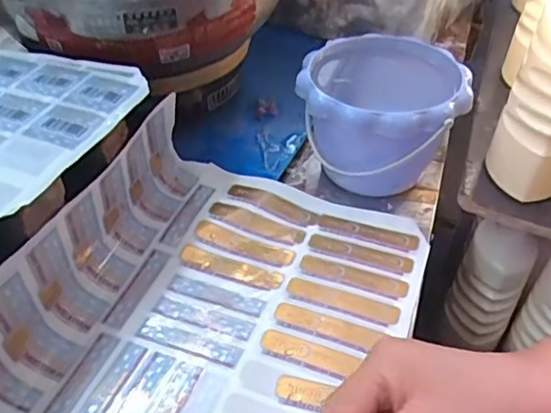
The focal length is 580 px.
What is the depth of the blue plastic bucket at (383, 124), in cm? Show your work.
Endpoints: (296, 94), (473, 94)
Actual span: about 17.3 cm
Apparent span = 473 - 296 = 177 px
Distance = focal length * actual span / apparent span = 580 * 17.3 / 177 = 56.7 cm
